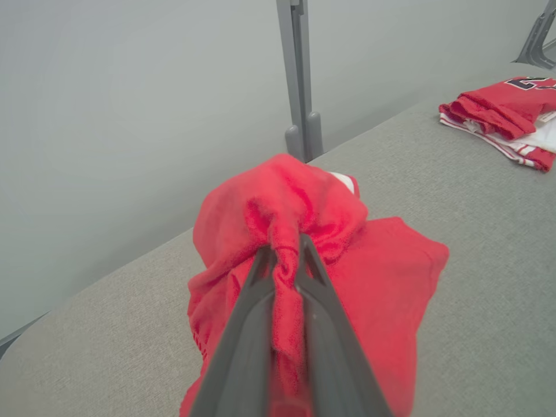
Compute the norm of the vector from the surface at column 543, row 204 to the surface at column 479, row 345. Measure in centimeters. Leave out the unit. 21.0
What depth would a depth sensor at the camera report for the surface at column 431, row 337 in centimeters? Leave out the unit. 27.1
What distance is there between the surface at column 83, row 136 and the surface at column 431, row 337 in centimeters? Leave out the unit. 59.1
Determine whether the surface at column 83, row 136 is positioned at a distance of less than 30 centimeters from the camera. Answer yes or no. no
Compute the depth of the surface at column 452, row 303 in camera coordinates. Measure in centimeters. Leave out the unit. 28.6
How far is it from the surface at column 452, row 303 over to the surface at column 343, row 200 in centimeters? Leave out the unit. 25.0
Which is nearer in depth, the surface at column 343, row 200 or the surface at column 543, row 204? surface at column 343, row 200
